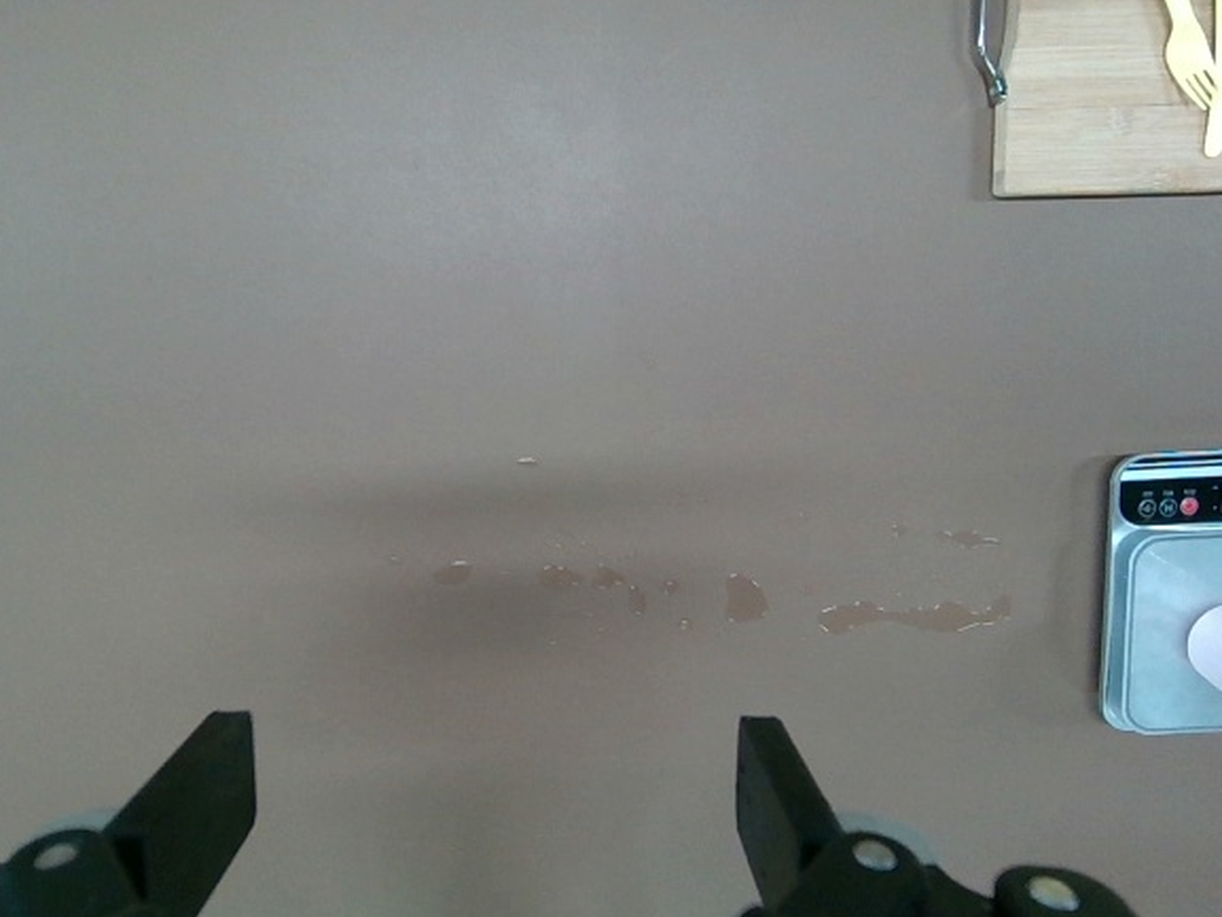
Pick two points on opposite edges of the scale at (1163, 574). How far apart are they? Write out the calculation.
True span ≈ 19.3 cm
Edge pixels: (1161, 454), (1161, 731)
Span in the image = 731 − 454 = 277 px
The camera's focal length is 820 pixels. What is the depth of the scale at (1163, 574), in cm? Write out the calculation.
Distance from the camera = focal length × true span ÷ span in the image = 820 × 19.3 ÷ 277 = 57.1 cm
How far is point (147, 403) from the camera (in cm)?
56.2
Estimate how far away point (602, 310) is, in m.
0.556
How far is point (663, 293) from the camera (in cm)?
55.5
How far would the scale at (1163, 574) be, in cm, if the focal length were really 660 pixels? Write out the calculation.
Distance from the camera = focal length × true span ÷ span in the image = 660 × 19.3 ÷ 277 = 46.0 cm
